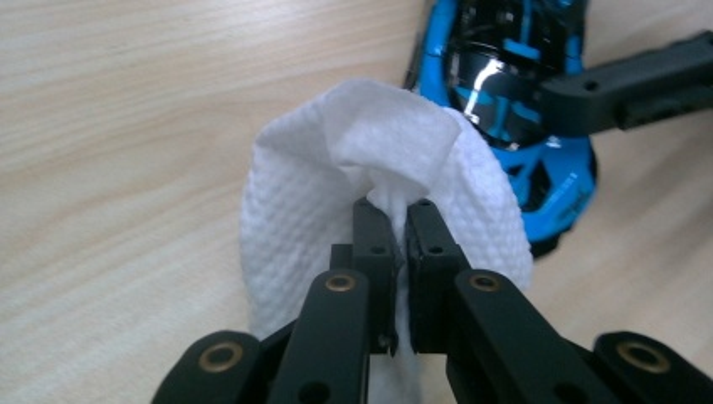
depth order the white wet wipe at pixel (320, 194) vs pixel (56, 123) - farther: pixel (56, 123)
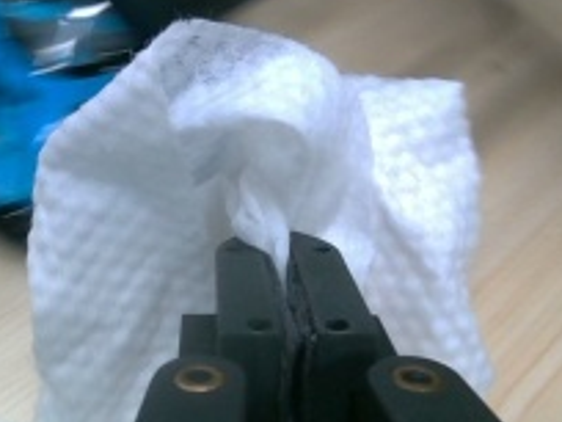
depth order pixel (17, 9) vs pixel (263, 257) - farther: pixel (17, 9)
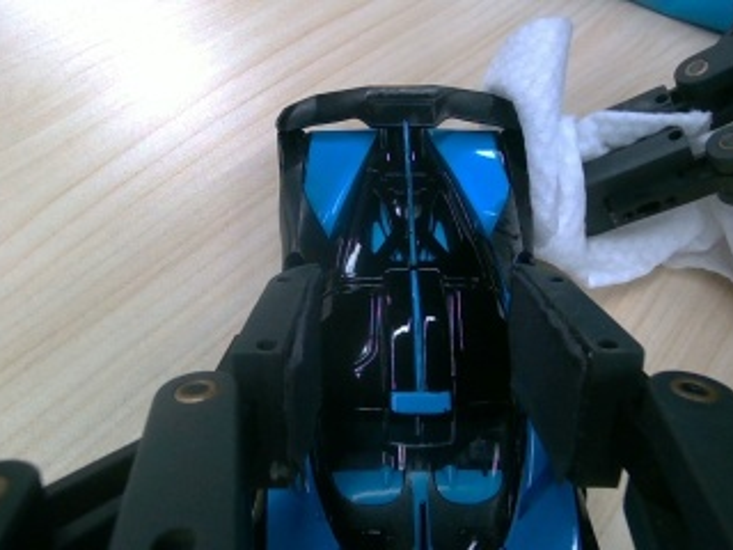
depth order pixel (379, 195) vs the white wet wipe at pixel (626, 257) - farther: the white wet wipe at pixel (626, 257)
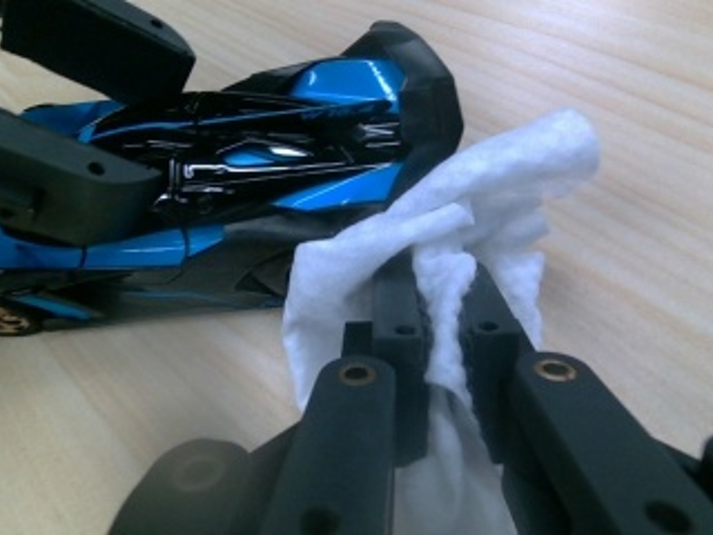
depth order pixel (23, 237) vs pixel (375, 360) - farther: pixel (23, 237)
